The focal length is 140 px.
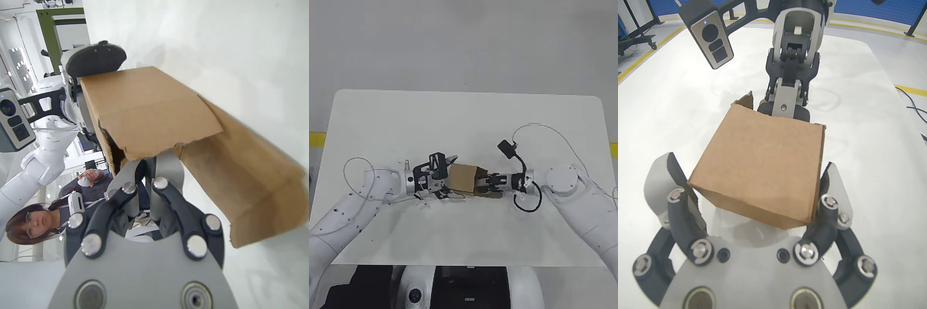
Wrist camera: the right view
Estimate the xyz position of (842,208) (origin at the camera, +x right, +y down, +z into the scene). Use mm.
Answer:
(42, 33, 88)

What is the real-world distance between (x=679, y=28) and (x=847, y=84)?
126.21 inches

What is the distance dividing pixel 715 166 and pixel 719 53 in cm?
14.7

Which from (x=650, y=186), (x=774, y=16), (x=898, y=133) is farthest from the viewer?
(x=898, y=133)

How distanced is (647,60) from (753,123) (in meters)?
0.412

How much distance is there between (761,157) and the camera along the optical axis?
0.099 metres

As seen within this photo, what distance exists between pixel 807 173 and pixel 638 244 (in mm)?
181

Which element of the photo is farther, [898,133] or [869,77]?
[869,77]

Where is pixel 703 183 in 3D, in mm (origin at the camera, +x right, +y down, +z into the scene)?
(-44, 19, 85)

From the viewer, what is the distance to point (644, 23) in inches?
79.59

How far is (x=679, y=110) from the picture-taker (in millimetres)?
223

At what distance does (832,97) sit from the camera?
0.892 ft

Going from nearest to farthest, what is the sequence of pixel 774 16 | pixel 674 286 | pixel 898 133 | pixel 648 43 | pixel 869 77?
pixel 674 286
pixel 774 16
pixel 898 133
pixel 869 77
pixel 648 43

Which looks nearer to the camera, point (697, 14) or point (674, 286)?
point (674, 286)

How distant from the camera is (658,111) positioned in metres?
0.219

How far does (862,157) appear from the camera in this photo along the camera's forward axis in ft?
0.672

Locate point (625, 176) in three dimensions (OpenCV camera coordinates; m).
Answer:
(-0.192, 0.029, 0.154)

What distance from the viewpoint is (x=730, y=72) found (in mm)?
292

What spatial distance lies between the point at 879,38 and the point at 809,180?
2985 mm

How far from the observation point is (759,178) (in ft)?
0.296

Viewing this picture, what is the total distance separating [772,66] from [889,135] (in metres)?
0.216

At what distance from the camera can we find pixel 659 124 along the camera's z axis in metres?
0.204

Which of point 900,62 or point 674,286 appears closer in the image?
point 674,286
